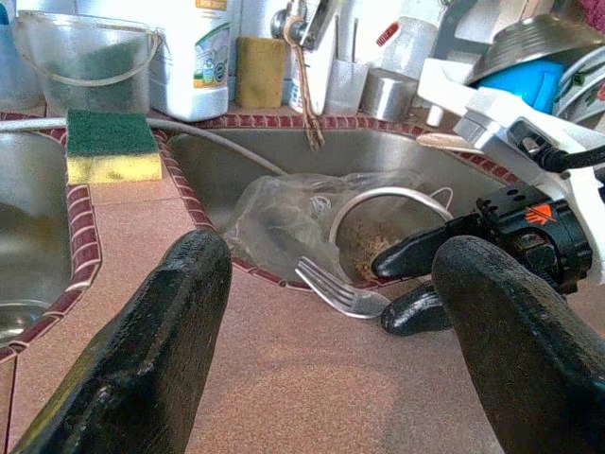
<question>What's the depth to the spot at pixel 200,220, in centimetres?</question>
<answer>27.0 centimetres.</answer>
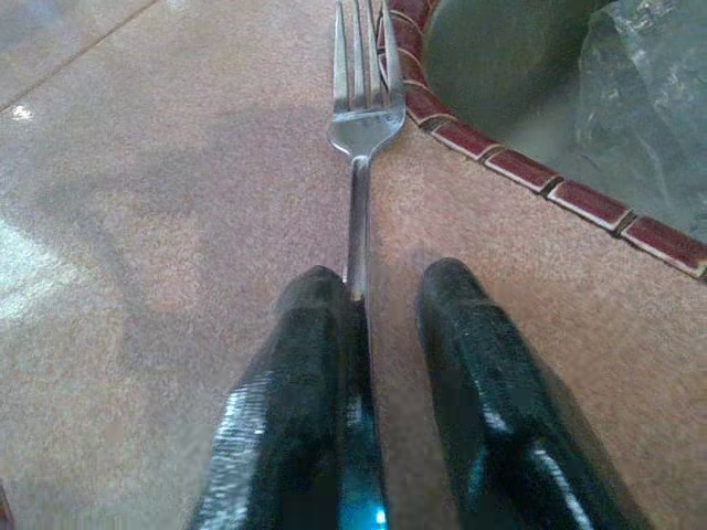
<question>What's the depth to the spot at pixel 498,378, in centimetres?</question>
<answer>6.4 centimetres.</answer>
